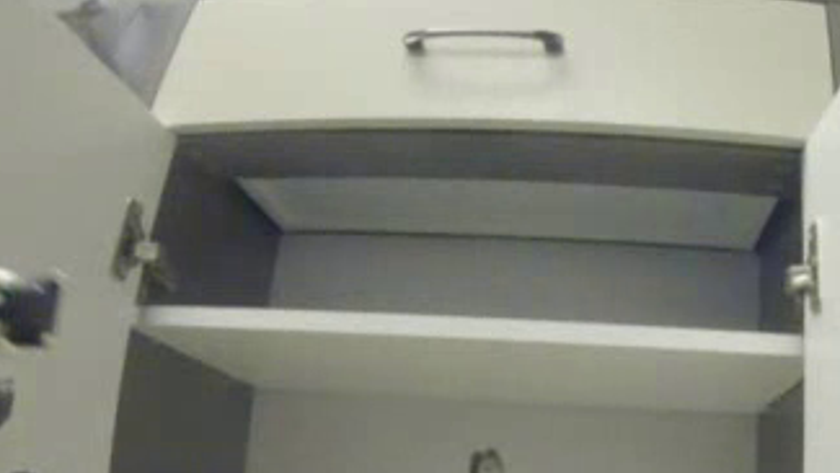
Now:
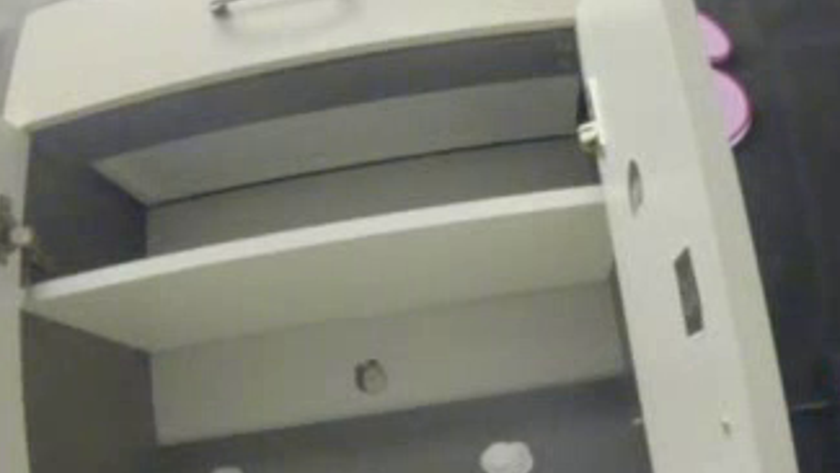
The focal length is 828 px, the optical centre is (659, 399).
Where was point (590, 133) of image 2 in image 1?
[804, 276]
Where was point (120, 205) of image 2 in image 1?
[255, 226]
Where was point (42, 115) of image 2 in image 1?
[196, 119]
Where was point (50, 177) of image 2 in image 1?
[189, 186]
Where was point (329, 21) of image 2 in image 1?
[533, 85]
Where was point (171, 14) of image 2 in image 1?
[361, 37]
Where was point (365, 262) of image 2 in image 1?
[523, 361]
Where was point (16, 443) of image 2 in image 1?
[98, 464]
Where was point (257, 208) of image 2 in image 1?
[404, 261]
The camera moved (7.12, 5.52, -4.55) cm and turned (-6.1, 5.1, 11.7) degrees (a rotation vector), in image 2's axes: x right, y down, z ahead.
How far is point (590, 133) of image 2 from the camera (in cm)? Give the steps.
Match in image 1: (804, 276)
Lens distortion: too large to triangulate
Depth: about 56.0 cm
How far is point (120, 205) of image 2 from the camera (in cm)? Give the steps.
Match in image 1: (255, 226)
Lens distortion: too large to triangulate
Depth: about 67.8 cm
